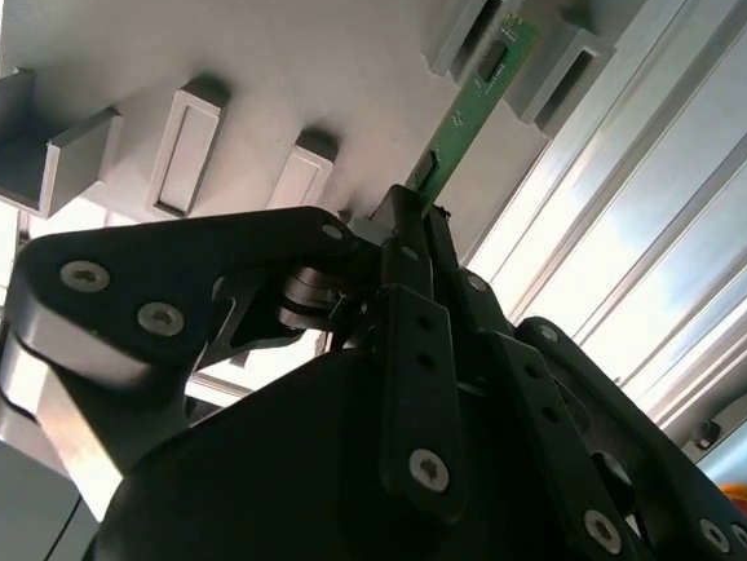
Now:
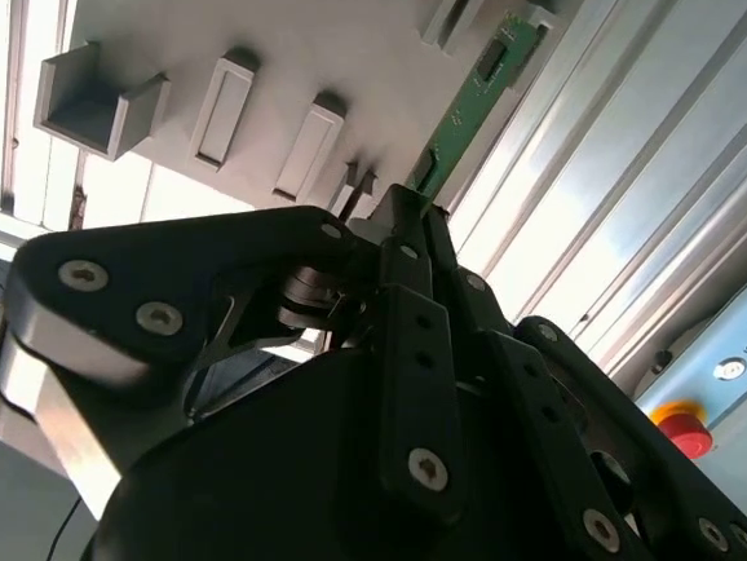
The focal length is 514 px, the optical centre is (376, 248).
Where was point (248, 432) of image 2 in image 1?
on the gripper
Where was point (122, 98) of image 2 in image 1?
[51, 144]
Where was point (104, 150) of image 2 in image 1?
[34, 206]
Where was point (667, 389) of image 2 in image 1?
[718, 469]
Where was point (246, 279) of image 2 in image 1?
on the gripper
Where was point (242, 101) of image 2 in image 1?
[208, 141]
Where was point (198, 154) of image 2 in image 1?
[157, 203]
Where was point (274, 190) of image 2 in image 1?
hidden
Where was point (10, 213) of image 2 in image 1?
out of view
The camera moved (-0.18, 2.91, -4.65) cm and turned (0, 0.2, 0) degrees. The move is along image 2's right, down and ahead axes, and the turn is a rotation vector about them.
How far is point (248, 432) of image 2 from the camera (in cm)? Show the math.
Same point in image 1: it moves with the camera, so can't triangulate
Estimated depth: about 6.6 cm
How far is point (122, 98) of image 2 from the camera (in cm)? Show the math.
Same point in image 1: (51, 144)
Lens distortion: small
With the camera's turn undone = (51, 144) rotated by (0, -0.2, 0) degrees = (48, 144)
Parallax in x = 48 - 122 = -74 px
Pixels from centre = 48 - 376 = -328 px
Depth = (focal length * move right - pixels from centre * move ahead) / parallax = (514 * (-0.18) - (-328) * (-4.65)) / (-74) = (-92.52 - 1525.2) / (-74) = -1617.72 / (-74) = 21.9 cm
